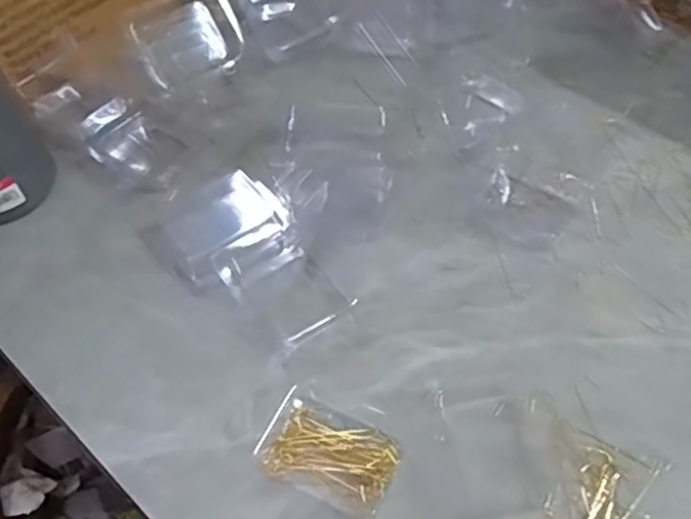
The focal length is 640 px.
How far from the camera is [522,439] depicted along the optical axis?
0.37 meters

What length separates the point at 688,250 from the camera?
0.45 m

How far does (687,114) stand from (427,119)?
0.21 meters

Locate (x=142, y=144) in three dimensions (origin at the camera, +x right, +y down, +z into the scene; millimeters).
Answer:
(-158, -89, 505)

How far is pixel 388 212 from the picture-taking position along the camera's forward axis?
0.46m

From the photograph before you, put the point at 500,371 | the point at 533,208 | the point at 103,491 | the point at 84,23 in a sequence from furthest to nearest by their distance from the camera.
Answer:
the point at 103,491 → the point at 84,23 → the point at 533,208 → the point at 500,371

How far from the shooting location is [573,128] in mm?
519

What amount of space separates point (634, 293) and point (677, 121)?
0.596 feet

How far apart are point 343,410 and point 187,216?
18.4 cm

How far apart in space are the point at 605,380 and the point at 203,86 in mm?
407

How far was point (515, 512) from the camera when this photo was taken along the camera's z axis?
34.8 centimetres

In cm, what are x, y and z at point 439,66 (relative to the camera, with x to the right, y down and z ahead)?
(8.3, -17.0, 56.6)

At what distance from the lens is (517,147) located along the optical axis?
1.661ft

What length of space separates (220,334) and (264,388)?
0.05m

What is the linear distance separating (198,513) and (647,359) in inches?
11.25

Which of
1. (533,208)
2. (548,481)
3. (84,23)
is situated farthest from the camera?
(84,23)

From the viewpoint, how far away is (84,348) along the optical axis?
1.364 feet

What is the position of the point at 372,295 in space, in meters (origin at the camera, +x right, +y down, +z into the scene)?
(0.018, 0.024, 0.429)

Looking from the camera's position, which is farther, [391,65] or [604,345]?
[391,65]

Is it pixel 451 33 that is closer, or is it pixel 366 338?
pixel 366 338

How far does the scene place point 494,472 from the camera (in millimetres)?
361

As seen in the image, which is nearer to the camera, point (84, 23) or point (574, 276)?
point (574, 276)

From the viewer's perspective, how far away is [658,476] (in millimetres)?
354
